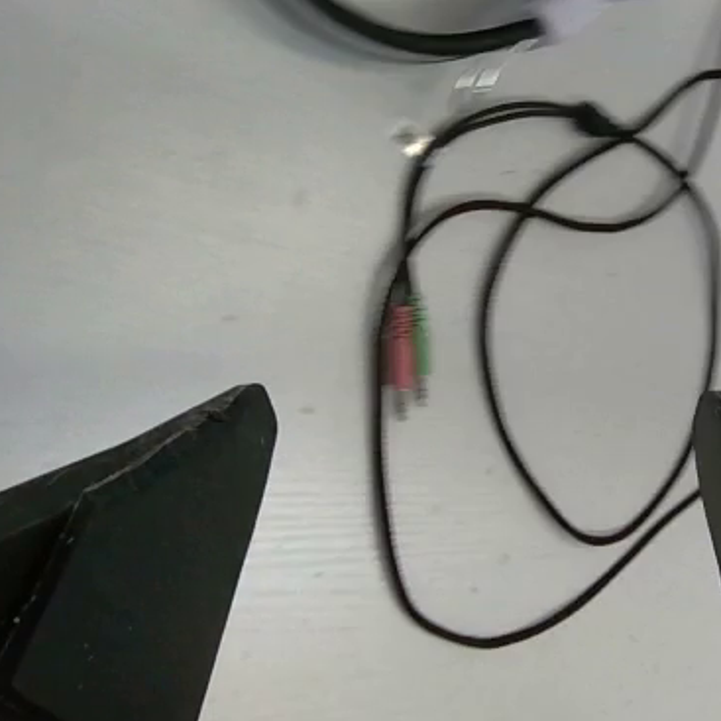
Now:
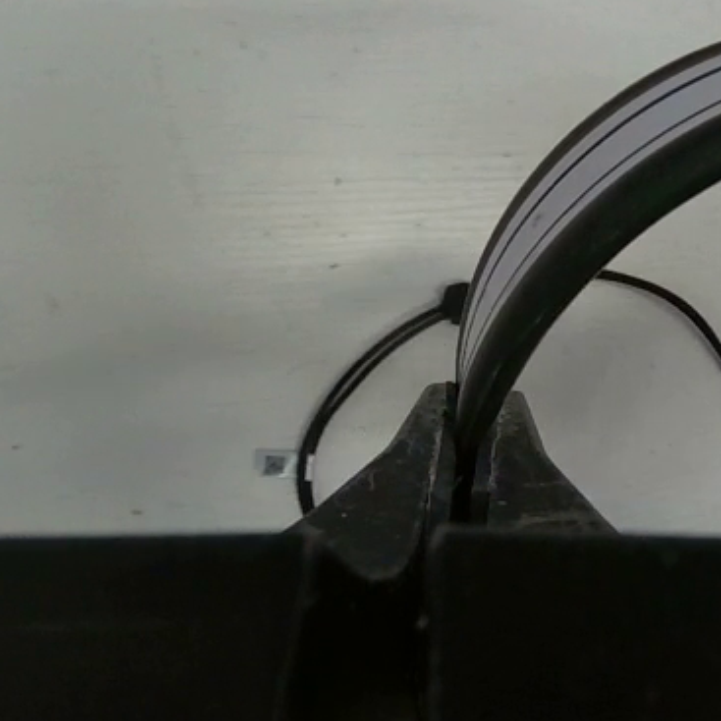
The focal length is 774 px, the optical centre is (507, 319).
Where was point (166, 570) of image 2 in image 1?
on the gripper
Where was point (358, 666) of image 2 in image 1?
on the gripper
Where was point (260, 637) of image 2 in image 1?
on the gripper
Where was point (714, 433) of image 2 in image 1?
hidden
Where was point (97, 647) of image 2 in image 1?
on the gripper
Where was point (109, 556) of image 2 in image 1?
on the gripper
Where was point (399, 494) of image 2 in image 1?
on the gripper
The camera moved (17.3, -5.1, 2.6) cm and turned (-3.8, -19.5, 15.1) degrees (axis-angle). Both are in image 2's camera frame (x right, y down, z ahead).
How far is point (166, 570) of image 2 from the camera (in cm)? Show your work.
Same point in image 1: it moves with the camera, so can't triangulate
Estimated depth ≈ 3.4 cm
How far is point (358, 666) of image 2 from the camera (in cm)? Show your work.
Same point in image 1: it moves with the camera, so can't triangulate
Estimated depth ≈ 5.3 cm
